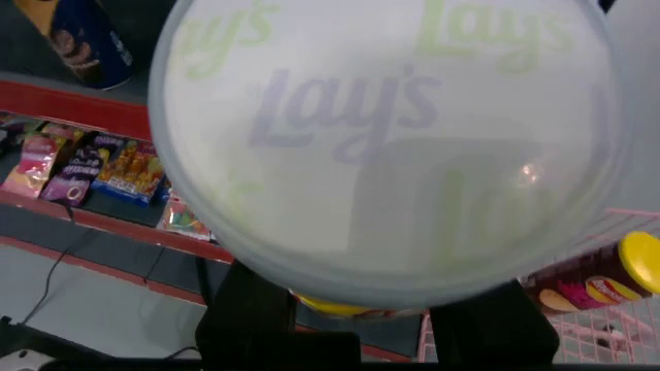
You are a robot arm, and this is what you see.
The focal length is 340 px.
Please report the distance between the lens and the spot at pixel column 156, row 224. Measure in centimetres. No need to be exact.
75
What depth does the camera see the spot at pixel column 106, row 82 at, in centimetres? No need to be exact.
37
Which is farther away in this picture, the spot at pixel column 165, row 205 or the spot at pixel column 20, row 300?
spot at pixel column 20, row 300
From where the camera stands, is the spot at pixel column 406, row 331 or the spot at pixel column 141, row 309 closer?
spot at pixel column 406, row 331
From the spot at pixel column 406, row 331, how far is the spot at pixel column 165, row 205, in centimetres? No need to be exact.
72
